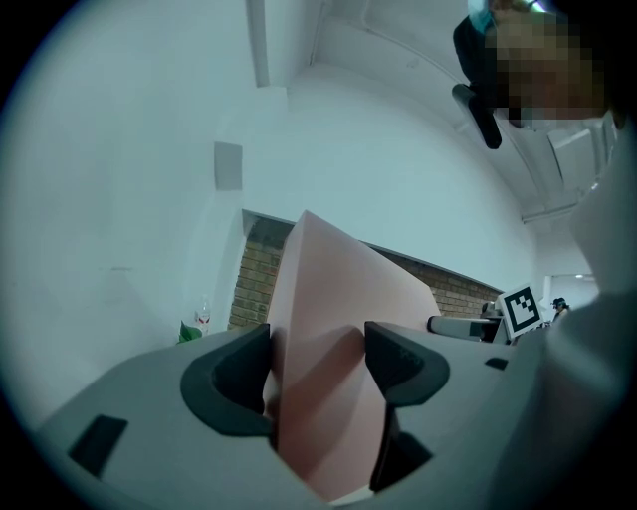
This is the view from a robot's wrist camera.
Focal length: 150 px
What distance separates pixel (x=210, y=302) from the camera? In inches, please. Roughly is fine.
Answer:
About 24 inches
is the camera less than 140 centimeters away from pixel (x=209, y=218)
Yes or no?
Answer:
Yes
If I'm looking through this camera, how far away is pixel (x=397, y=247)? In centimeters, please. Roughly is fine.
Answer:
About 83 centimeters
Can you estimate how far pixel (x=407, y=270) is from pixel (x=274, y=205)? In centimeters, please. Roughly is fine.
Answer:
About 99 centimeters
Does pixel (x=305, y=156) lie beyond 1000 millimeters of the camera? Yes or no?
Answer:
No
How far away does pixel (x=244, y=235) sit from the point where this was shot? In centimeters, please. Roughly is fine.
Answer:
About 83 centimeters
